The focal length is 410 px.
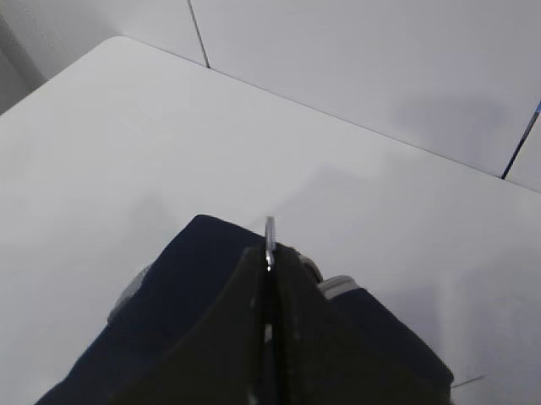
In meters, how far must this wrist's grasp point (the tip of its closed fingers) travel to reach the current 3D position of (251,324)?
0.042

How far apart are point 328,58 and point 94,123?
0.324m

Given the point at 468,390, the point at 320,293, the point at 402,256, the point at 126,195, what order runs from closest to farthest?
1. the point at 320,293
2. the point at 468,390
3. the point at 402,256
4. the point at 126,195

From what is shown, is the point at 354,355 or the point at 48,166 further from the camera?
the point at 48,166

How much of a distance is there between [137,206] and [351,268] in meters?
0.243

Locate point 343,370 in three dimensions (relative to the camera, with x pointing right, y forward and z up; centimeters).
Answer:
(1.1, 6.4, -2.8)

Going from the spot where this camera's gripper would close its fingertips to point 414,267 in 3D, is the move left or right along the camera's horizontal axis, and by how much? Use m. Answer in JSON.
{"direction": "right", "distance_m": 0.130}

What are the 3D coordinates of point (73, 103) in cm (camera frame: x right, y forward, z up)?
(-27.8, 58.6, 11.8)

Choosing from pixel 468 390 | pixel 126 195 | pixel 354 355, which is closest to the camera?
pixel 354 355

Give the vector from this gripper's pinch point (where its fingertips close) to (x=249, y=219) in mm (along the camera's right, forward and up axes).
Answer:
(-22, 311, -9)

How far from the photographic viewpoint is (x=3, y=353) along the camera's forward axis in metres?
0.380

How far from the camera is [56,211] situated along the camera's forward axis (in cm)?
47.4

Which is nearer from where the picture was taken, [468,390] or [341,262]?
[468,390]

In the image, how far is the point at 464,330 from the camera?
339 mm

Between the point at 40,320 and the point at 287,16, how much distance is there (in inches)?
14.96

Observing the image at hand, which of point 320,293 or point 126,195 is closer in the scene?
point 320,293

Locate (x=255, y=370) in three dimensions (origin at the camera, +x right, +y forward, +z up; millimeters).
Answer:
(-3, 64, -28)

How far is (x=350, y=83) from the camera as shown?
439mm

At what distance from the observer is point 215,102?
0.546 metres

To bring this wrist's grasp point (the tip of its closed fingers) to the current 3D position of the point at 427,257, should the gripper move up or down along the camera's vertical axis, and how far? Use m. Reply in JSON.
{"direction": "down", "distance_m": 0.039}

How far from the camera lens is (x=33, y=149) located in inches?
21.28

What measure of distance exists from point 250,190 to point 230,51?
0.613 feet

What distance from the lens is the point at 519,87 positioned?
33.5 cm

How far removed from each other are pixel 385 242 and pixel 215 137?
0.788 feet

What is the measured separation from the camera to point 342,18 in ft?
1.254

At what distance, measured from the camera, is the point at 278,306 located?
0.092 meters

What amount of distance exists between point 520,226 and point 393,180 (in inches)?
4.75
